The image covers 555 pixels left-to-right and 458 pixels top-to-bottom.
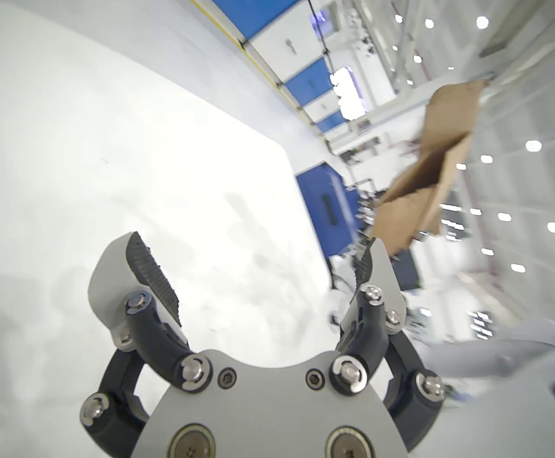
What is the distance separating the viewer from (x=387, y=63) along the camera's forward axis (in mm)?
5210

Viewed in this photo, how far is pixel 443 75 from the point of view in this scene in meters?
4.570

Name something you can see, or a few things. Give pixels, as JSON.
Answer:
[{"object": "carton", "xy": [429, 172]}]

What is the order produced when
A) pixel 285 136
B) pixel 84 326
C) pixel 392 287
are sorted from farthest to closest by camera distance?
1. pixel 285 136
2. pixel 84 326
3. pixel 392 287

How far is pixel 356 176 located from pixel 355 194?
14.244 ft

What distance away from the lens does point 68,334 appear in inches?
6.34

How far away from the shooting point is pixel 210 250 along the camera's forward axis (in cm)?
33.5

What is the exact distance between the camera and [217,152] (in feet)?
1.427

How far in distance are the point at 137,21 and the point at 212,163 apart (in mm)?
1825

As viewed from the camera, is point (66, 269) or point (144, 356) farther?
point (66, 269)

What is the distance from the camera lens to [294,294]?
0.536 metres

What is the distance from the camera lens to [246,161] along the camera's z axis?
534 millimetres

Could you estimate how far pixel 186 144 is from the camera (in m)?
0.360

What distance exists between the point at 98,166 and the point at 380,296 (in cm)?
29.3

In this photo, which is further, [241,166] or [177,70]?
[177,70]

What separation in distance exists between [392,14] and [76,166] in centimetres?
766.2

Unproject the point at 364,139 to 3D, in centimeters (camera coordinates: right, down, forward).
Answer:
(292.7, -296.0, 631.4)

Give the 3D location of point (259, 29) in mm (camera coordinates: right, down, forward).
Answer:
(-164, -3071, 2938)
